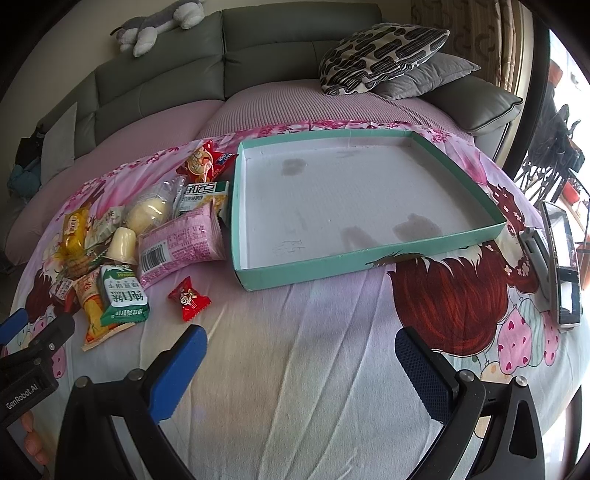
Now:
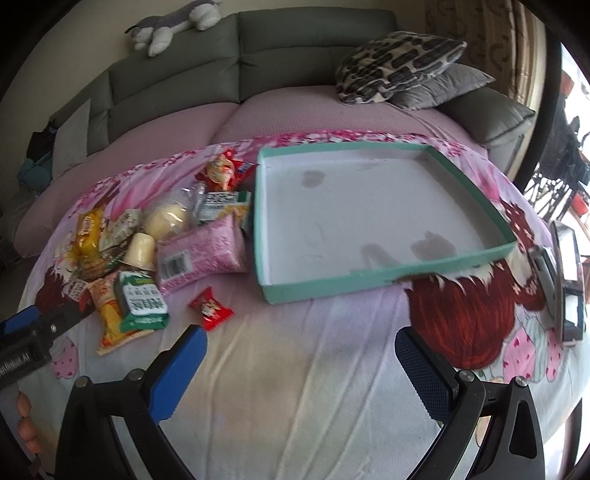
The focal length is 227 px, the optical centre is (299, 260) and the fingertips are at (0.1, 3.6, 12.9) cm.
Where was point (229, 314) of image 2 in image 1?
[207, 303]
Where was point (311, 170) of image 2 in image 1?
[292, 158]
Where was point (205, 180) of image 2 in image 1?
[185, 173]
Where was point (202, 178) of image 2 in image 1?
[183, 172]
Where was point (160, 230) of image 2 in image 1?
[141, 224]
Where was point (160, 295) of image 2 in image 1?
[141, 287]
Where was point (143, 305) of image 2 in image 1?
[123, 297]
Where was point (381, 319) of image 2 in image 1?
[363, 303]
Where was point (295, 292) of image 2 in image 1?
[273, 277]
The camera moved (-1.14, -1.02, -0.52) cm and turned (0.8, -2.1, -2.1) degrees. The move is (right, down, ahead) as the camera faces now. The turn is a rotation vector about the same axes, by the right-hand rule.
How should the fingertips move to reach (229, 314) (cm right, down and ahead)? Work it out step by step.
Match in image 1: (207, 303)
Lens distortion: too large to triangulate
Estimated depth ≈ 17.8 cm
Right of the camera ≈ -5.8 cm
Down from the camera ≈ 4.5 cm
Offset = (right, down, depth) − fingertips = (-5.8, 4.5, 17.8) − (0.1, 3.6, 12.9) = (-5.9, 0.9, 4.9) cm
Between the fingers? no
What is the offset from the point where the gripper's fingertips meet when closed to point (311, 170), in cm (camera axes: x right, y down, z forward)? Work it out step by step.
Match in image 1: (292, 158)
Lens distortion: small
Without the rotation = (292, 158) rotated by (-0.8, 2.1, 2.1) degrees = (304, 162)
Disparity in y = 162 − 170 = -8 px, too small to triangulate
Estimated depth ≈ 30.2 cm
Right of the camera ≈ 1.7 cm
Down from the camera ≈ -12.7 cm
Offset = (right, down, depth) − fingertips = (1.7, -12.7, 30.2) − (0.1, 3.6, 12.9) = (1.6, -16.3, 17.3) cm
Between the fingers? no
